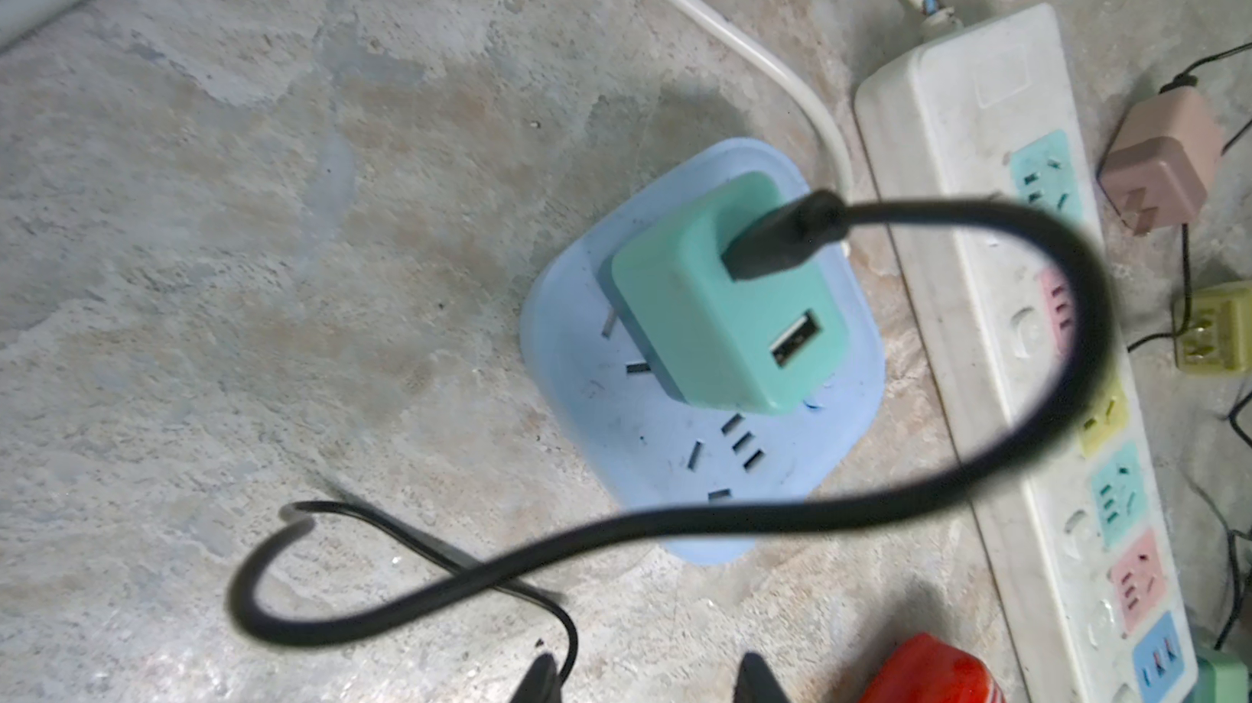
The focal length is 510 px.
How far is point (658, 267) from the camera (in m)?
0.093
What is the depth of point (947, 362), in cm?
20.5
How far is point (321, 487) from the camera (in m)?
0.135
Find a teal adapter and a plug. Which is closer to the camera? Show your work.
Teal adapter: pixel (746, 344), depth ≈ 9.4 cm
Plug: pixel (1159, 166), depth ≈ 23.2 cm
Compare the depths: 9.4 < 23.2
Closer: teal adapter
